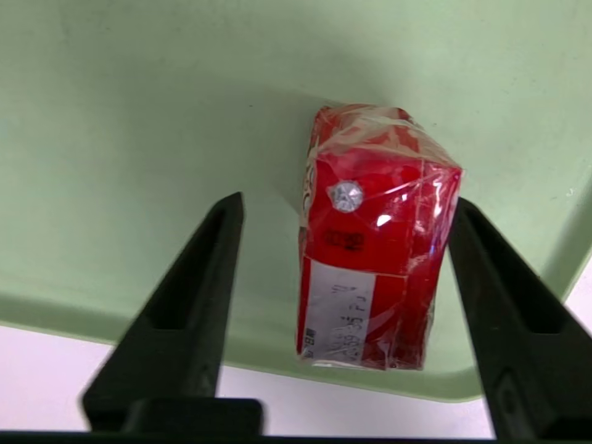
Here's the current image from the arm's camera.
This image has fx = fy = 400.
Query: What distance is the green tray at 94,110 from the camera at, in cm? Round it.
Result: 15cm
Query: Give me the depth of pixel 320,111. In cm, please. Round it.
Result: 15cm
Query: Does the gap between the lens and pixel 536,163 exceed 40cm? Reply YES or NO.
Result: NO
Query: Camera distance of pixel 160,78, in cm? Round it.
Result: 15cm
